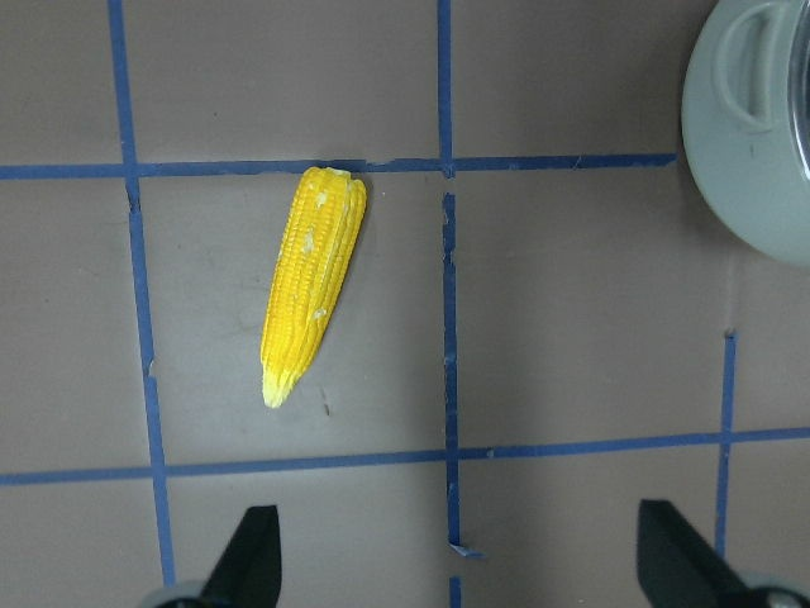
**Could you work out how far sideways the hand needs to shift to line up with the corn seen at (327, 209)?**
My estimate is 6.8 cm to the left.

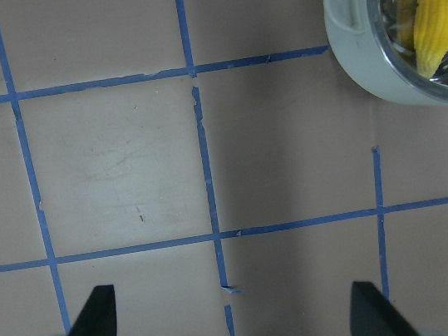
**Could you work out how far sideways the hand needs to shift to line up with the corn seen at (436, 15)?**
My estimate is 25.2 cm to the right.

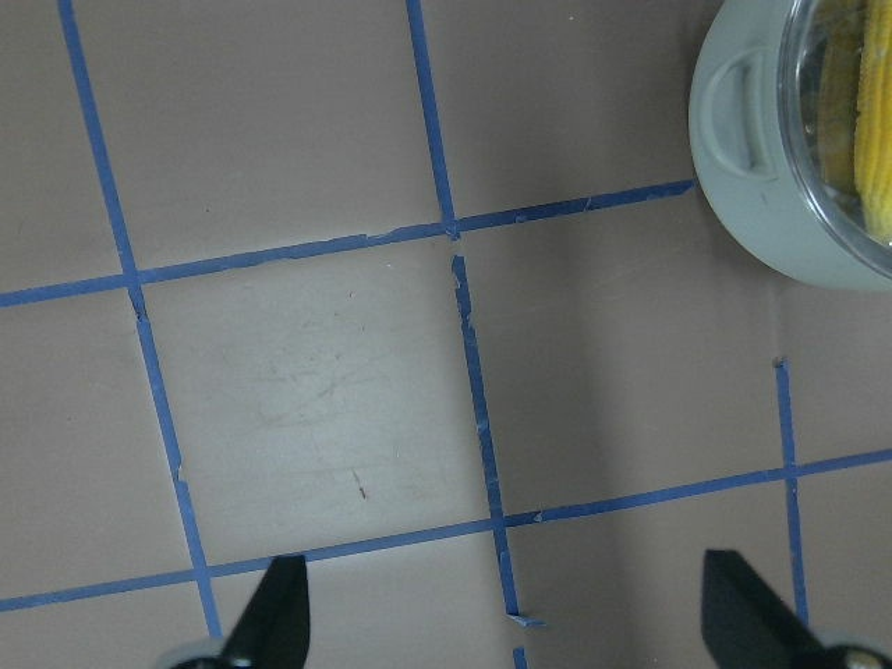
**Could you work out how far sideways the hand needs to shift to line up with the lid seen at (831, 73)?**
My estimate is 22.9 cm to the right.

